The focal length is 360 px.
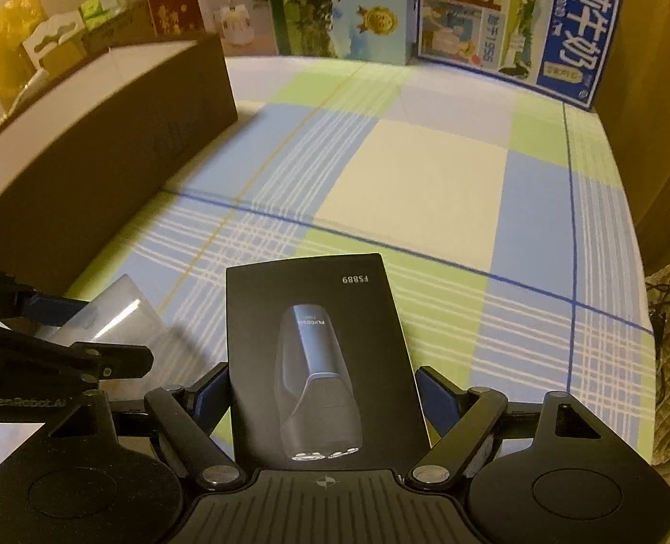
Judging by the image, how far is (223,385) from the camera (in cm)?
12.1

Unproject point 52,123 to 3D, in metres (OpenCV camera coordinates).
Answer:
(-0.390, -0.213, 0.350)

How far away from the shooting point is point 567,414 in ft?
0.235

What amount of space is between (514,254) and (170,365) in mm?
269

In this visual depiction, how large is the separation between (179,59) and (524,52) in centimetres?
43.4

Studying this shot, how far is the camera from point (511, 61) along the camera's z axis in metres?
0.397

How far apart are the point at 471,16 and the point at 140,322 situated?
52.0 cm

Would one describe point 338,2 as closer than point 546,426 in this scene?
No

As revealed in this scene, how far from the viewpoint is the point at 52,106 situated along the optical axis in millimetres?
336

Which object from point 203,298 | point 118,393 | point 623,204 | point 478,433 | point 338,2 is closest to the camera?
point 478,433

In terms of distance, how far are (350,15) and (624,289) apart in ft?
1.533

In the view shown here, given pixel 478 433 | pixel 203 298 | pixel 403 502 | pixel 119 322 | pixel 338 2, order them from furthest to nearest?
pixel 338 2 → pixel 203 298 → pixel 119 322 → pixel 478 433 → pixel 403 502

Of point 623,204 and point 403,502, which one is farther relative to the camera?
point 623,204

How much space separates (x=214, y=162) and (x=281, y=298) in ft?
0.852

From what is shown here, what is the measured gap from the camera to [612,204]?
286 millimetres

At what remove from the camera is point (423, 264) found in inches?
10.14

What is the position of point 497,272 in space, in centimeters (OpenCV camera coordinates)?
(12.2, 0.0, 24.9)

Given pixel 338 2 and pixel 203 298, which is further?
pixel 338 2

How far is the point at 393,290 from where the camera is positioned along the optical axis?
0.247 metres

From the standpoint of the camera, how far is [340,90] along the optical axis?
0.414m

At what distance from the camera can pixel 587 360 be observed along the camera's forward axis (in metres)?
0.203

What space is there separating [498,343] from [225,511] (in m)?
0.214

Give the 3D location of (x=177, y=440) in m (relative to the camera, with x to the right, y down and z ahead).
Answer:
(-0.034, 0.036, 0.065)
